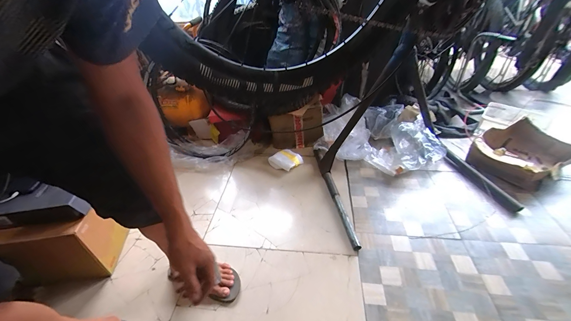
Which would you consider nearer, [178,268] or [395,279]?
[178,268]

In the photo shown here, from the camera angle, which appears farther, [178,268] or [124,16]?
[178,268]

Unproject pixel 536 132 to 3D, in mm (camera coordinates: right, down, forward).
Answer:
(1260, -142, 1259)

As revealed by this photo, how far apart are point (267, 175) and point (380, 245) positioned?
0.631 meters

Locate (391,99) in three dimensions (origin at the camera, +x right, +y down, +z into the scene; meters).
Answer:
(0.606, -0.352, 1.438)

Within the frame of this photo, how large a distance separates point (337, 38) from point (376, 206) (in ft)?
2.575

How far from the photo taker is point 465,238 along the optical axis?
3.142ft

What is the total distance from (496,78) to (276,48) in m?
1.825

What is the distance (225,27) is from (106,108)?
1433mm

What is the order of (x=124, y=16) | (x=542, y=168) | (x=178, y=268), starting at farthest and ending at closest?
(x=542, y=168) → (x=178, y=268) → (x=124, y=16)

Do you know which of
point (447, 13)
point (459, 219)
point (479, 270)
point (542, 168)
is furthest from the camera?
point (542, 168)

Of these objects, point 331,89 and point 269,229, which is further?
point 331,89

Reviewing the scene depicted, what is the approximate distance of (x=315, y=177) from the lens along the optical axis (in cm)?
128.4

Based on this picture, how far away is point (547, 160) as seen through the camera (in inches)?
48.51

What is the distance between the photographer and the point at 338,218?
3.437 feet

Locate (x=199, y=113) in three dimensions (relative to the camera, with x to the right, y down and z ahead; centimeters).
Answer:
(-48.0, -26.1, 140.3)

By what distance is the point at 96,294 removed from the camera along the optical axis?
0.823 meters

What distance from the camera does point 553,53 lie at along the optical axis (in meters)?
1.752

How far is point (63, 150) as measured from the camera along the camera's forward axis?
424 mm

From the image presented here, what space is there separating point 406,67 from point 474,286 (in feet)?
2.713

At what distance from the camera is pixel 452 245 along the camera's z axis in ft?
3.077

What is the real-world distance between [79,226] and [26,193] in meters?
0.204

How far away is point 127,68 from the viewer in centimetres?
33.3
